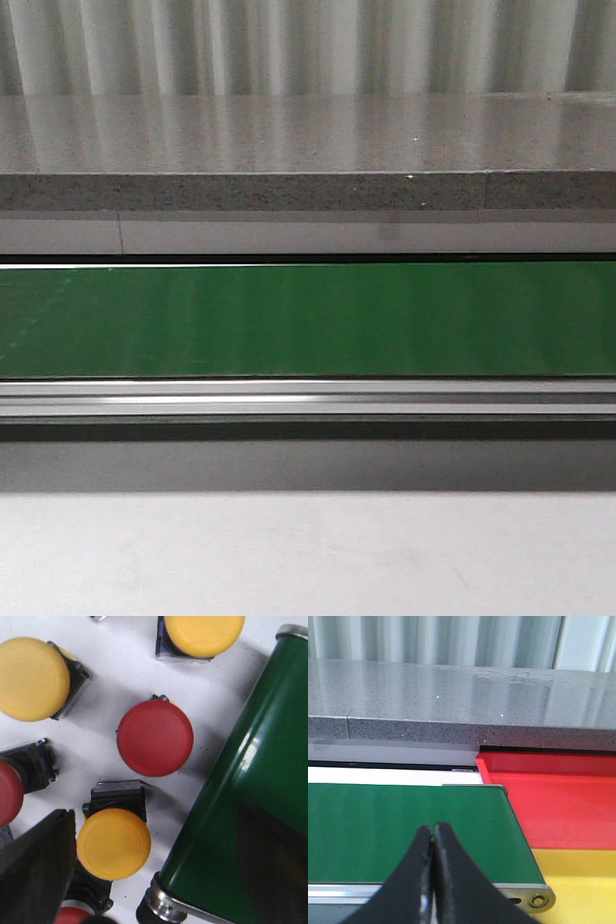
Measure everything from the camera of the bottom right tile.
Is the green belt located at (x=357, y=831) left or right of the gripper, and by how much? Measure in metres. 0.074 m left
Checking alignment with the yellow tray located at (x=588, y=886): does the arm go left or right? right
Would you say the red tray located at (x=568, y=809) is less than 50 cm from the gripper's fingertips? yep
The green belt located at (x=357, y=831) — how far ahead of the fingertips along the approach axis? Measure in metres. 0.160 m
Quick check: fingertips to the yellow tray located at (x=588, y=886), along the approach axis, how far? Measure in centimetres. 17.1 cm
